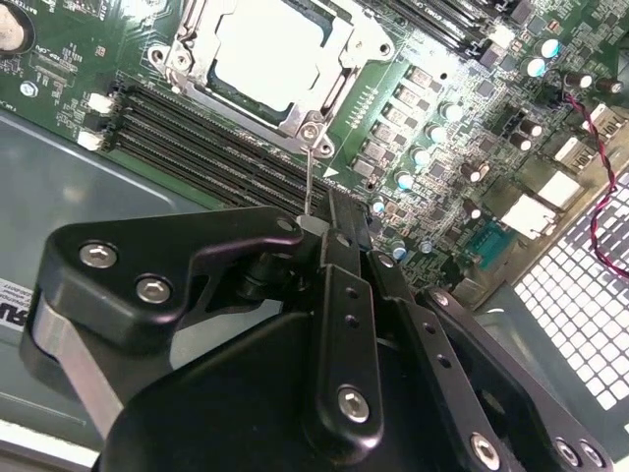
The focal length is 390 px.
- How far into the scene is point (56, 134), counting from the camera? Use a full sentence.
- From the lens, point (56, 134) is about 8.2 inches away.
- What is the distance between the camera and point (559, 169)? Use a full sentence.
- The camera depth at point (559, 169) is 7.5 inches.
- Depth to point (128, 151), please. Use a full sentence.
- In this image, the depth of point (128, 151) is roughly 8.2 inches.
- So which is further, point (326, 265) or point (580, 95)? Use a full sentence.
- Between point (580, 95) and point (326, 265), the one that lies farther from the camera is point (580, 95).
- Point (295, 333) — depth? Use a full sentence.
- Judging by eye, point (295, 333) is 3.3 inches from the camera.
